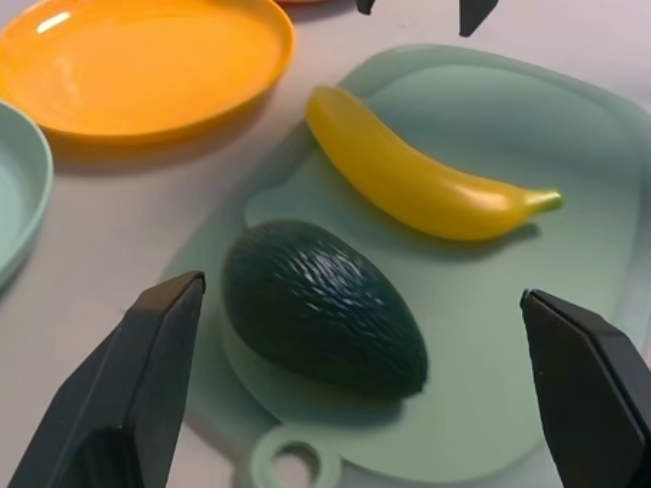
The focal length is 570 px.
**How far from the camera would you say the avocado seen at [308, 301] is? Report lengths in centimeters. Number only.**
20.4

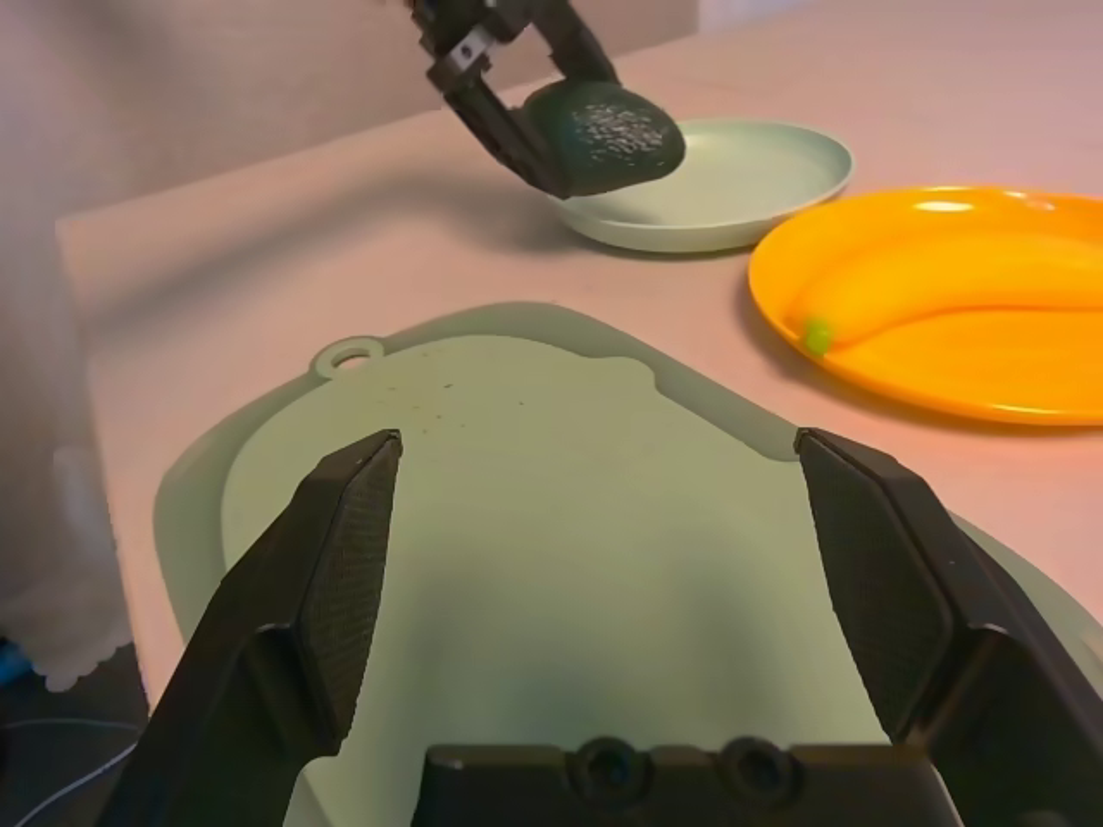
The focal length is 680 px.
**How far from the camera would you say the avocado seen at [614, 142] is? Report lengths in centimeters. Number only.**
35.2

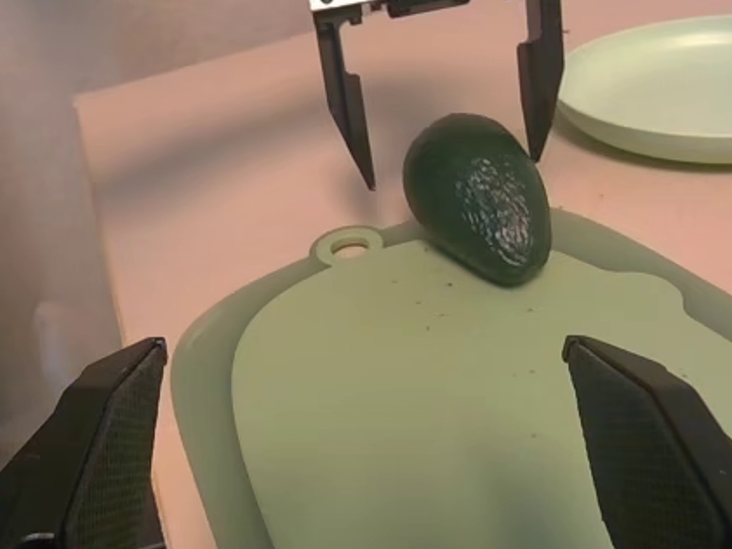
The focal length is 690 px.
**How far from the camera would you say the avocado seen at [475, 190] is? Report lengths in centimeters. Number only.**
30.9

